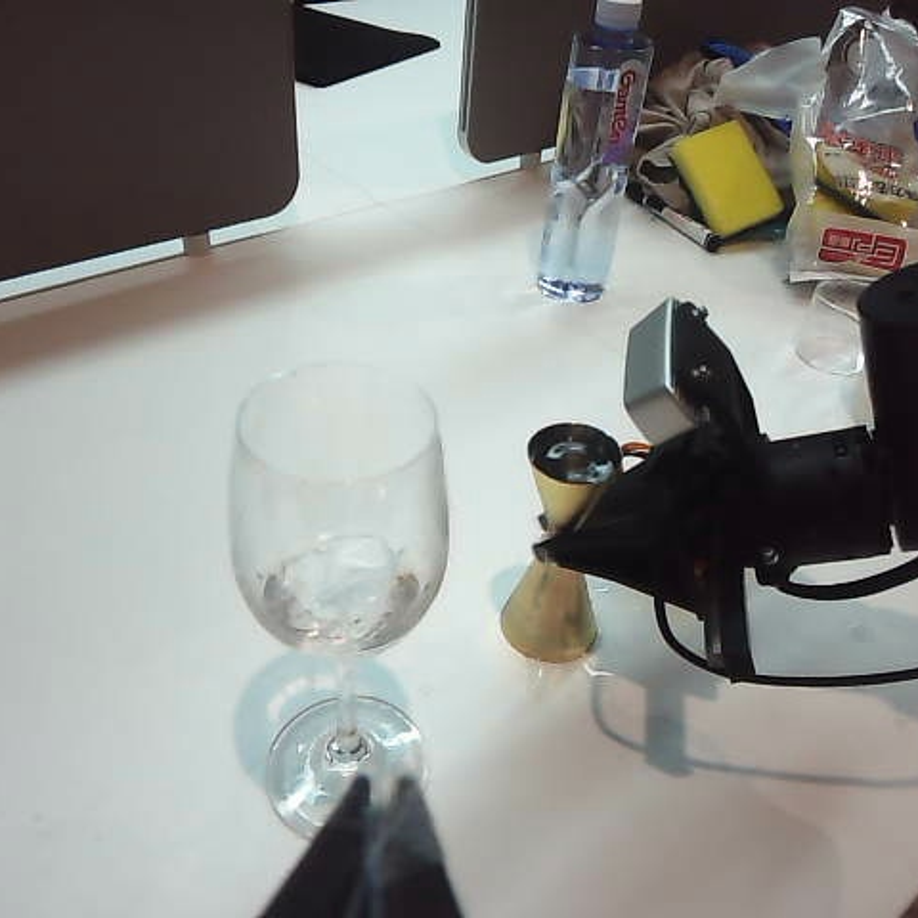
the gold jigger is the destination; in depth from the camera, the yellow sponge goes closer
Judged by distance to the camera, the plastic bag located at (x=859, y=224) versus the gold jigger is farther.
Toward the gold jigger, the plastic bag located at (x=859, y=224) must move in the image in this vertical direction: down.
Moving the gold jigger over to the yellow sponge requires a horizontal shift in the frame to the right.
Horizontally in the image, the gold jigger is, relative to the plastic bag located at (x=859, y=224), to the left.
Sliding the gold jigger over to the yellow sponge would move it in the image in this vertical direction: up.
